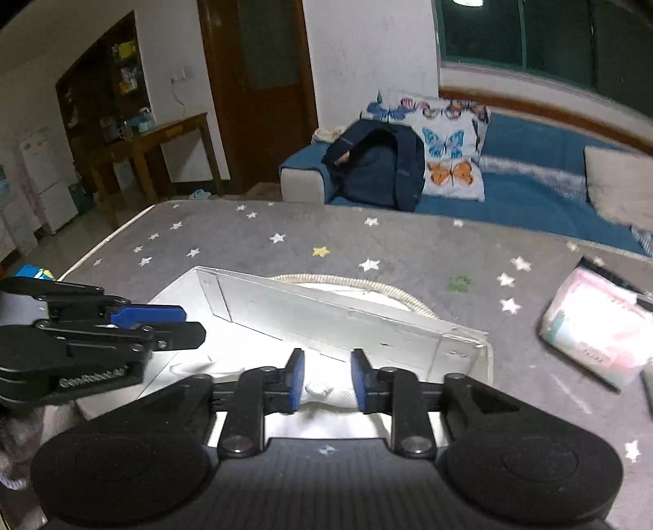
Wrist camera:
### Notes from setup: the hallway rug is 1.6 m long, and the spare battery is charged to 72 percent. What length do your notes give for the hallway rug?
1.6 m

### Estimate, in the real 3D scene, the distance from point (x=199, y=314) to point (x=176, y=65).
270.0 centimetres.

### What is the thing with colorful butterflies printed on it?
It's a white cushion resting on the sofa.

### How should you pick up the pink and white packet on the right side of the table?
Grip it gently across its narrower side so the soft packaging isn't crushed or torn.

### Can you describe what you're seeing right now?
My black gripper is over a white bin on a gray table patterned with stars, with a blue sofa, cushions and a wooden desk in the room behind.

